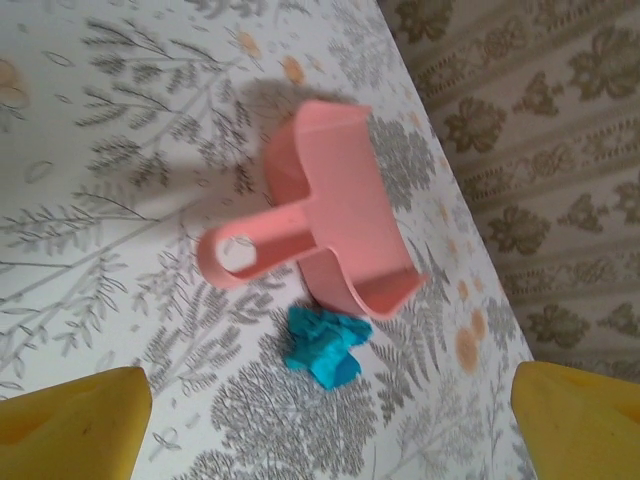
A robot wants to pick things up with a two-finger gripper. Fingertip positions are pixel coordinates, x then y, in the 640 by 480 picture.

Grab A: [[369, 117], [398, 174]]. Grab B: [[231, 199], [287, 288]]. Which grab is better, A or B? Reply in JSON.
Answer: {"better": "B", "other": "misses"}

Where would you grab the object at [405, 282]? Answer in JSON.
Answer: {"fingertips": [[293, 304], [313, 218]]}

